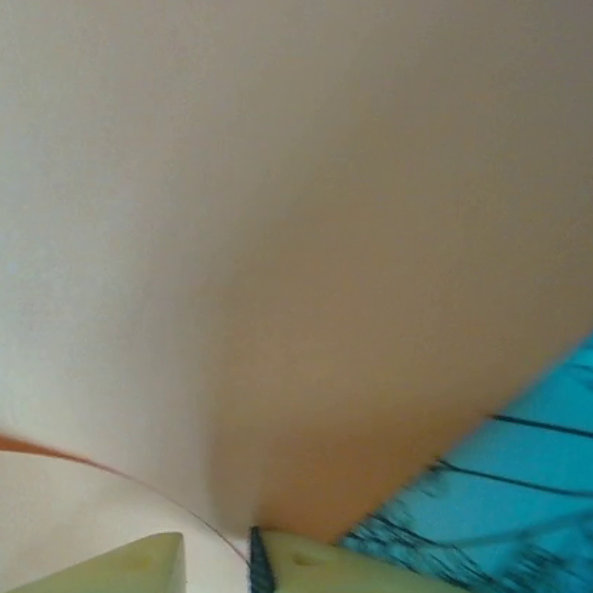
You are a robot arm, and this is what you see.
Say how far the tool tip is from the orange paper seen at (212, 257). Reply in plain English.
The gap from the gripper tips to the orange paper seen at (212, 257) is around 5.2 cm.

